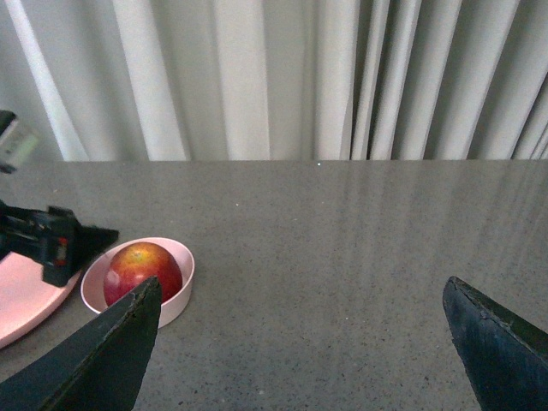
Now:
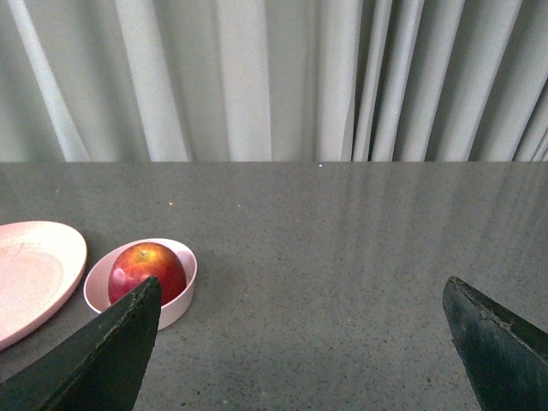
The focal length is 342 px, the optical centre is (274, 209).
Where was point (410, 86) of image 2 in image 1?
[408, 84]
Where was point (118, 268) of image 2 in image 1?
[112, 268]
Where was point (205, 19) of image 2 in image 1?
[203, 17]
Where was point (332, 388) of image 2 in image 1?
[330, 386]
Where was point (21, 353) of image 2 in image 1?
[19, 352]
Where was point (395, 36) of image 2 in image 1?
[393, 34]
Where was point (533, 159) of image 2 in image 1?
[532, 157]
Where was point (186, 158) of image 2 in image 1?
[184, 157]
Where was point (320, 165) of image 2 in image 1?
[319, 164]
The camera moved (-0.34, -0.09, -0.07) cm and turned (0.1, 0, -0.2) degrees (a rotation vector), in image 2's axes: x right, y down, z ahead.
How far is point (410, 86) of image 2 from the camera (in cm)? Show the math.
Same point in image 1: (408, 84)
Lens distortion: small
Corrected for the turn = (408, 84) rotated by (-0.1, 0, 0.2) degrees = (408, 85)
Shift in x = 408 - 410 = -2 px, too small to triangulate
Depth: about 63.2 cm
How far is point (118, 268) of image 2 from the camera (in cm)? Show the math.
Same point in image 1: (112, 268)
Lens distortion: small
Corrected for the turn = (112, 268) rotated by (-0.1, 0, 0.2) degrees = (112, 268)
Shift in x = 112 - 118 = -6 px, too small to triangulate
Depth: about 35.0 cm
